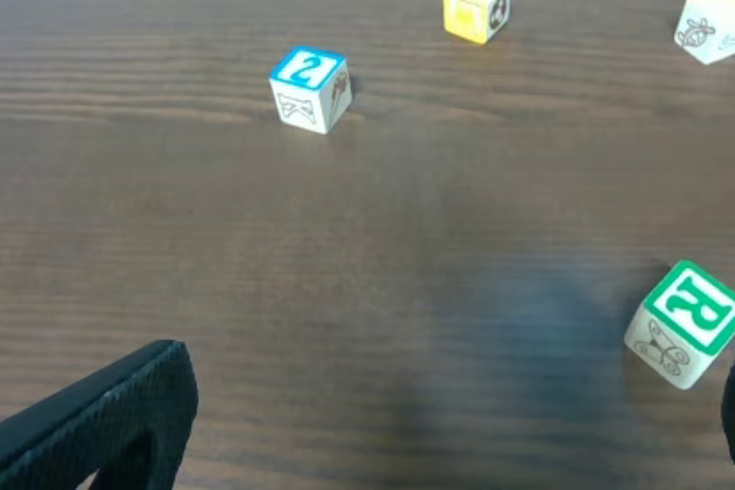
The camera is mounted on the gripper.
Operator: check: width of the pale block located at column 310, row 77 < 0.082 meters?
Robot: yep
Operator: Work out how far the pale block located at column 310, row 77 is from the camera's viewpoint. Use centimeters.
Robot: I'd say 28.7 centimeters.
